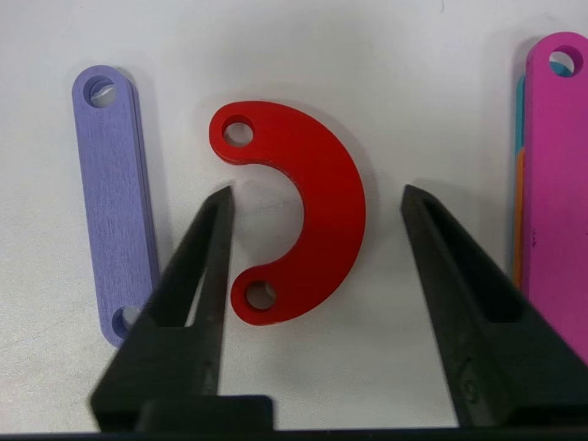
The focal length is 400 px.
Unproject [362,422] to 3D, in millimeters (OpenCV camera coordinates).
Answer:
(22, 64, 125)

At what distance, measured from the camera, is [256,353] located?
126 mm

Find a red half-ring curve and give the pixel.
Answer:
(330, 202)

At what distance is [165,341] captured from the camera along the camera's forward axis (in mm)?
73

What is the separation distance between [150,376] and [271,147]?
0.247 feet

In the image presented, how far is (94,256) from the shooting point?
121 mm

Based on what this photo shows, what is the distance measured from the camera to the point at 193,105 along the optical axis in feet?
0.43

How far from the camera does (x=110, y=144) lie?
122 millimetres

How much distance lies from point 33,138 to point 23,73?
2.3cm

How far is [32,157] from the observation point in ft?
0.43

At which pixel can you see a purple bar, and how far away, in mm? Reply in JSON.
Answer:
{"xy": [113, 202], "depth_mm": 122}

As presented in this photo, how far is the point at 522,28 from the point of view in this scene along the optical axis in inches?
5.11

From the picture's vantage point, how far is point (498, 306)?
8.2 cm

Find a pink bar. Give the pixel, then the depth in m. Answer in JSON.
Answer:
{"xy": [560, 183], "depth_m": 0.118}

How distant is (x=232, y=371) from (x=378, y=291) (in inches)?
2.09

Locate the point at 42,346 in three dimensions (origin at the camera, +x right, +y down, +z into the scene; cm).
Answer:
(-8.2, 4.1, 12.7)

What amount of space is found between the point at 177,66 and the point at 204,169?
3.6cm
